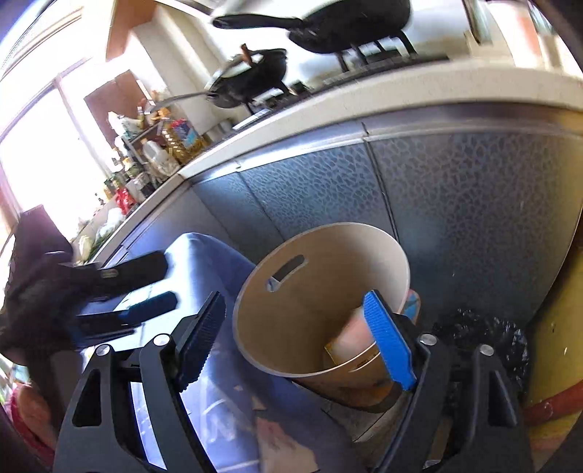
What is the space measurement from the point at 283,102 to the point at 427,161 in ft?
1.193

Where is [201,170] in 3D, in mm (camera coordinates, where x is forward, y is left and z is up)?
(678, 306, 223)

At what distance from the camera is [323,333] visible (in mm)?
362

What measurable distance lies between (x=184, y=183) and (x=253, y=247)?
15.68 inches

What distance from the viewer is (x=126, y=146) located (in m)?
0.923

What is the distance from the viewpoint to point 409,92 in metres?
0.195

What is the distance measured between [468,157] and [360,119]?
16.0 cm

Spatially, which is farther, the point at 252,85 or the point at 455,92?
the point at 252,85

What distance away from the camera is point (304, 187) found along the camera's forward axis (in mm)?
464

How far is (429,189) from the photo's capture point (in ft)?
0.935

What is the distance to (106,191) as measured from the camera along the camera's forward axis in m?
0.992

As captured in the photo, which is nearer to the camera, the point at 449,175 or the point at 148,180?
the point at 449,175

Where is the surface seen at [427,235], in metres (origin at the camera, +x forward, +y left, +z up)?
(0.343, -0.235, 0.003)

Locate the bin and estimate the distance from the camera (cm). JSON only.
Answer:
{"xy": [309, 309], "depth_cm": 35.2}

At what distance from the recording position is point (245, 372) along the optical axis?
0.191m

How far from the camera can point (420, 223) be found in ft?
1.110

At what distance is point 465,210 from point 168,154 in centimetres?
124.7

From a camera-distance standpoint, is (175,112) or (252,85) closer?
(252,85)
